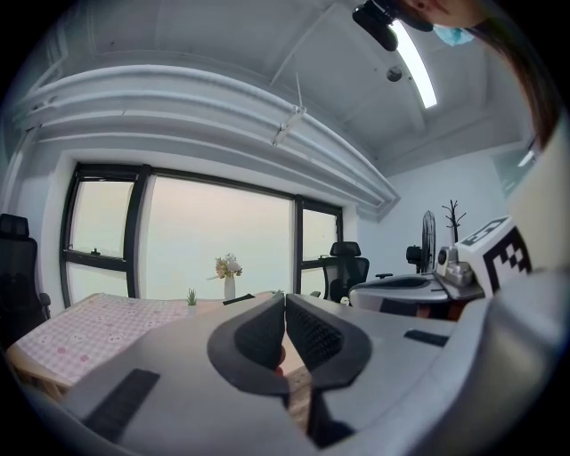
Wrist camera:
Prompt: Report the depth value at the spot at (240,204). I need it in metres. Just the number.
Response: 1.39

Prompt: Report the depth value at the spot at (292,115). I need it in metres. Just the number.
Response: 0.75

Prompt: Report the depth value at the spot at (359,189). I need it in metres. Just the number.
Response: 1.92

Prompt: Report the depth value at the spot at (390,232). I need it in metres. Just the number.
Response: 2.26

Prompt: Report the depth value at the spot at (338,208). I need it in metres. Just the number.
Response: 2.12

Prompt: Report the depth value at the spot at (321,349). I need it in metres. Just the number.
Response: 0.06

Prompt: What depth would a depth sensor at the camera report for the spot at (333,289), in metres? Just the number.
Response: 1.38

